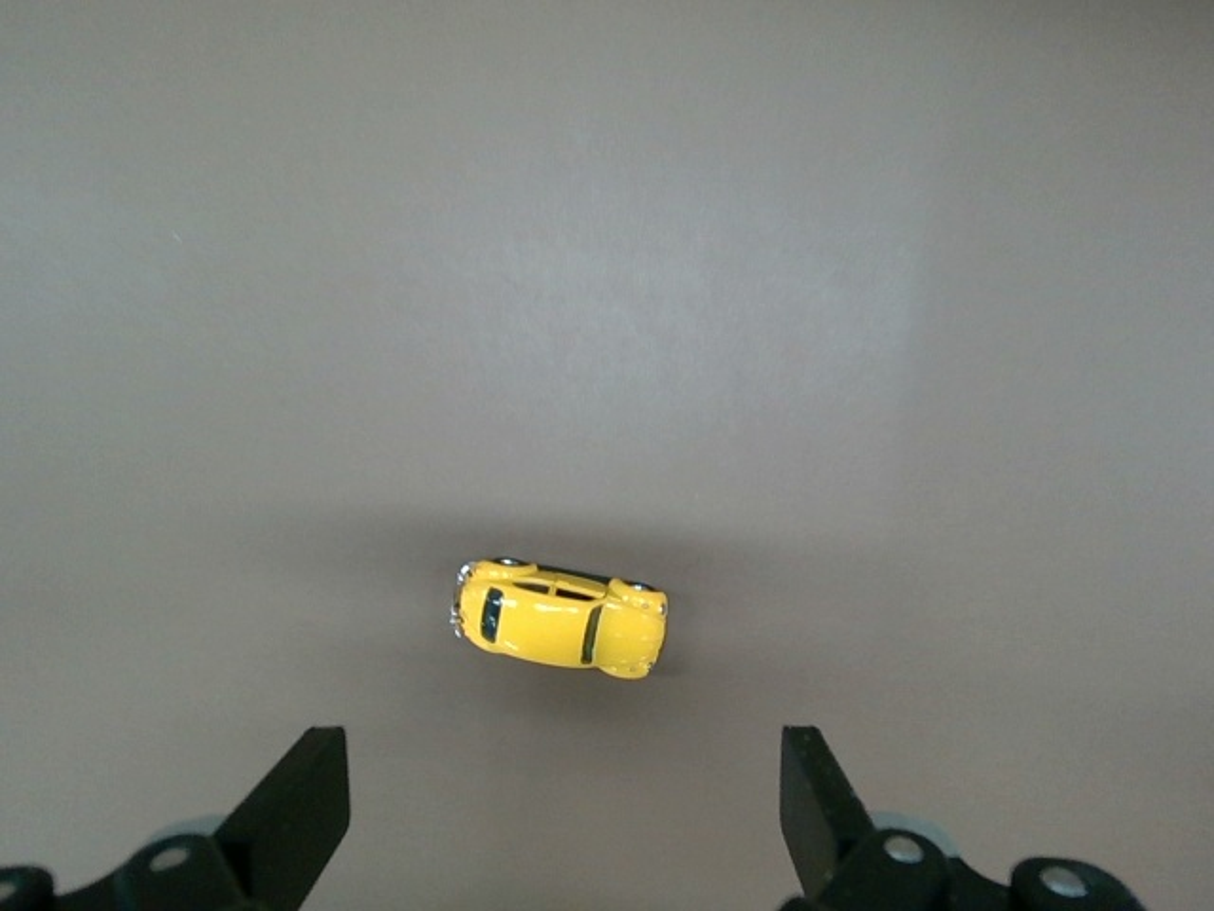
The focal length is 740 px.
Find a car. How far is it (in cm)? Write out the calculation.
Location: (545, 615)
Opposite edges: (455, 597), (665, 637)
Size in the image = sqrt((665 - 455)^2 + (637 - 597)^2) = 214 px
Real size ≈ 10.8 cm
Depth = focal length * real size / size in the image = 740 * 10.8 / 214 = 37.3 cm
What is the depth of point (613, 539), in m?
0.384
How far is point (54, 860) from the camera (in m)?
0.398
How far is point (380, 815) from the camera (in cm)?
39.7
